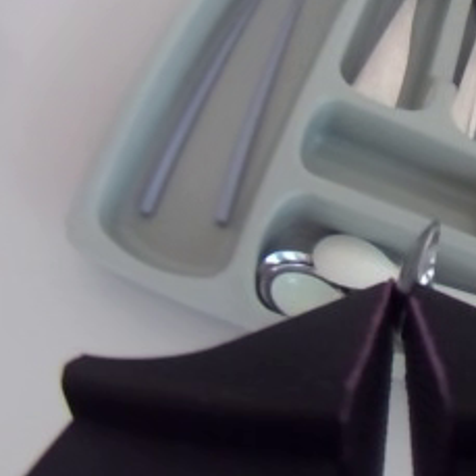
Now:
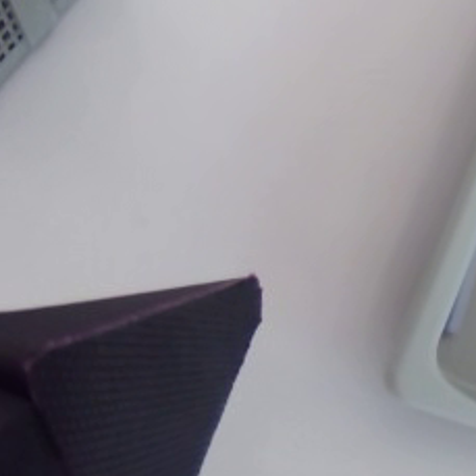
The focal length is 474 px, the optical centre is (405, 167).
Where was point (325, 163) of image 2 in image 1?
[73, 93]
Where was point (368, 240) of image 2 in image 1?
[94, 144]
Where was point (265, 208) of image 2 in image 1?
[30, 129]
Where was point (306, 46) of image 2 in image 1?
[76, 15]
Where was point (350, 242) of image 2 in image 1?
[81, 146]
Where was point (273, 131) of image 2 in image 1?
[43, 77]
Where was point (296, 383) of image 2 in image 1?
[35, 252]
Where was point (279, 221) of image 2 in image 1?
[38, 136]
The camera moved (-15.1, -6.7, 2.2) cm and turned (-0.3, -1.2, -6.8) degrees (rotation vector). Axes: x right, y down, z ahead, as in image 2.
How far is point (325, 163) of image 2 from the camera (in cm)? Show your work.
Same point in image 1: (73, 93)
Lens distortion: too large to triangulate
Depth by eye ≈ 21.3 cm
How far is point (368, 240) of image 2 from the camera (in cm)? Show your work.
Same point in image 1: (94, 144)
Lens distortion: too large to triangulate
Depth by eye ≈ 20.7 cm
